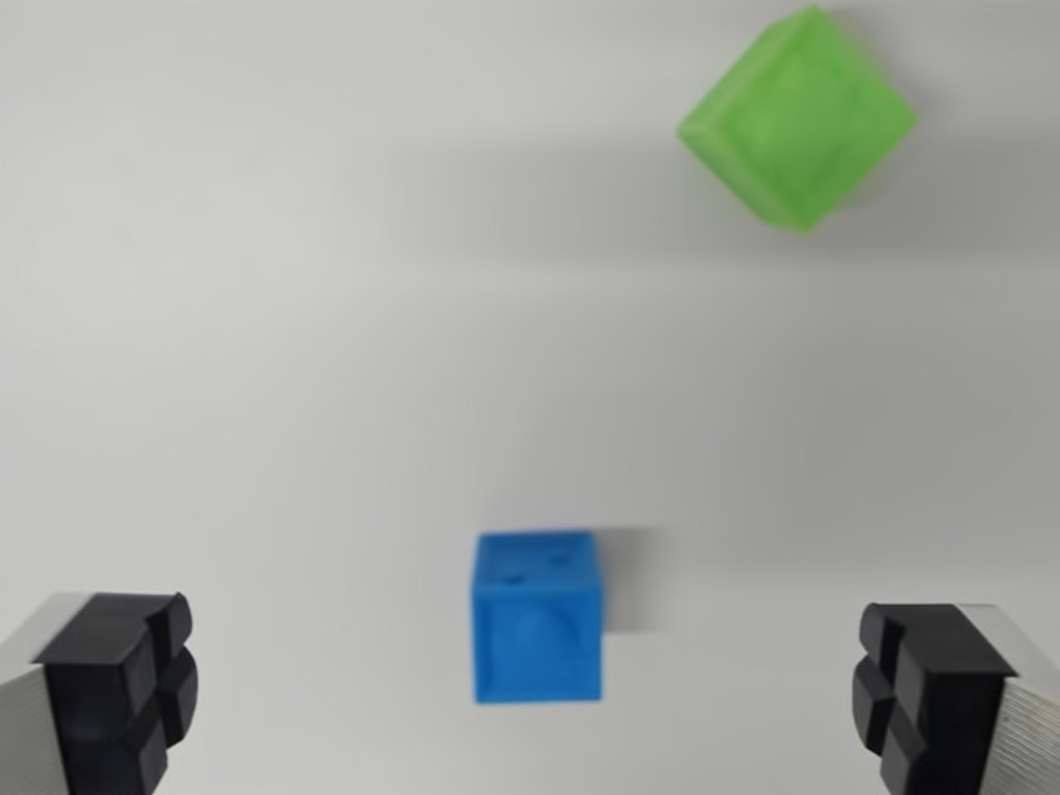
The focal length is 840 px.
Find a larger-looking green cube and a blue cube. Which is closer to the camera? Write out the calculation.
Larger-looking green cube: pixel (800, 120), depth ≈ 29.3 cm
Blue cube: pixel (539, 583), depth ≈ 34.1 cm
Comparison: 29.3 < 34.1
Closer: larger-looking green cube
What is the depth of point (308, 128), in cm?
33.7
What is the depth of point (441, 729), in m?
0.413
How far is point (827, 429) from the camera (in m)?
0.375
